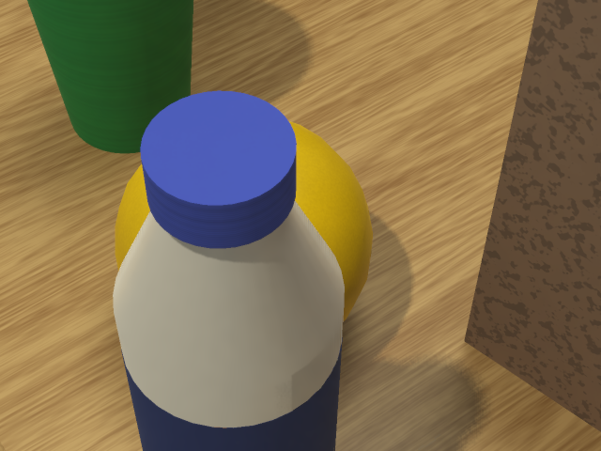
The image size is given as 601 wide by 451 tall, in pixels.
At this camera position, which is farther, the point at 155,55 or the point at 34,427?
the point at 155,55

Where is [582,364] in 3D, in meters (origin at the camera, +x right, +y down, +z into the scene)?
(0.085, 0.042, 0.341)

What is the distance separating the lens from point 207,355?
23.5 cm

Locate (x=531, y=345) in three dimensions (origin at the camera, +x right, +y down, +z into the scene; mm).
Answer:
(72, 37, 353)

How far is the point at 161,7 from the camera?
37.6 cm

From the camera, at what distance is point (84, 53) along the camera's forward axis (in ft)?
1.260

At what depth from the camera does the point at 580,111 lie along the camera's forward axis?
0.277 meters

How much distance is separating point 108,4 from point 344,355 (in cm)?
13.7

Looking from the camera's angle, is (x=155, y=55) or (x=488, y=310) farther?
(x=155, y=55)

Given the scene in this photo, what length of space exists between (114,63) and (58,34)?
2.1cm

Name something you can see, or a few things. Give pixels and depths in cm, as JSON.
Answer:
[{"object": "bottle", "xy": [228, 287], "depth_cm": 22.7}]

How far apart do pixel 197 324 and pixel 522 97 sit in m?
0.109

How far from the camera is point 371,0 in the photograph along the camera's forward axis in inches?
19.14

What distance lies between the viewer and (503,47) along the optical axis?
468mm

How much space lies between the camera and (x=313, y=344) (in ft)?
0.798

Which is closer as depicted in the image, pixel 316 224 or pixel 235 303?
pixel 235 303

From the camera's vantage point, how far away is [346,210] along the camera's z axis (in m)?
0.333
